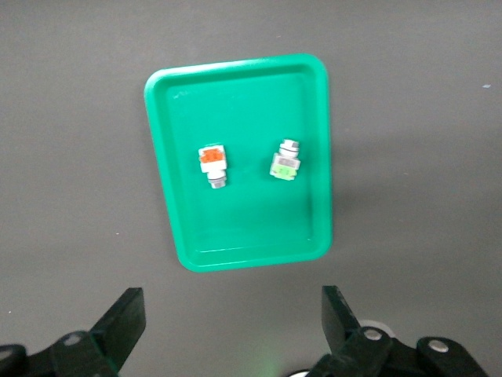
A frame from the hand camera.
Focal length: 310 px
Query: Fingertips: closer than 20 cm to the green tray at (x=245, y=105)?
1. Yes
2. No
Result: 2
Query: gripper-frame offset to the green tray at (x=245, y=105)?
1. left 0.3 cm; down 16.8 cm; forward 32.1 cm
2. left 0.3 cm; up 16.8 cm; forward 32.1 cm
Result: 2
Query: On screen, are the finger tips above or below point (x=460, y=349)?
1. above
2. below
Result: 1
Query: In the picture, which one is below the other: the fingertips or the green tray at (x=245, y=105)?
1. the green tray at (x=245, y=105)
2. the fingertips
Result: 2
